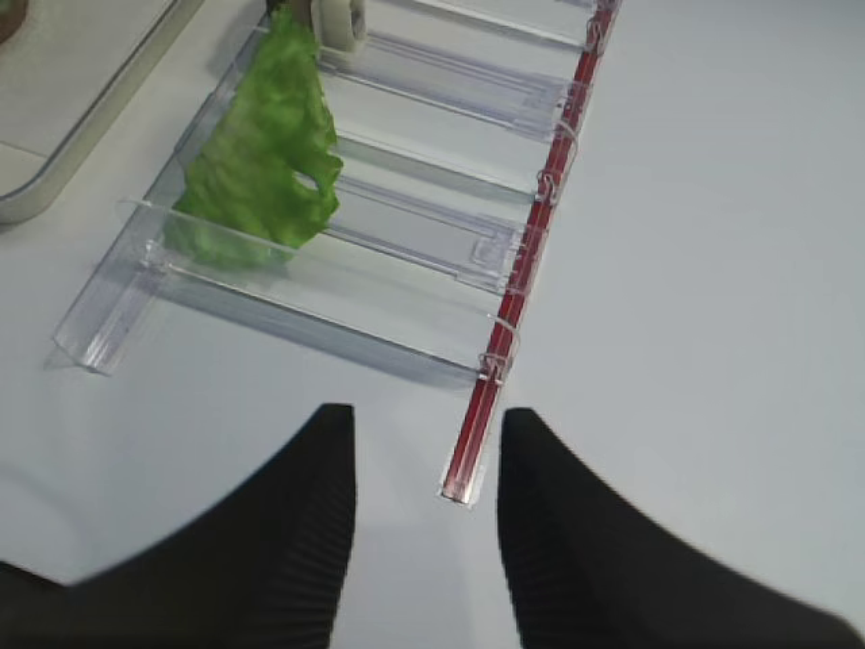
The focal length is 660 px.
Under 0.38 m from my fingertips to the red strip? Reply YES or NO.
YES
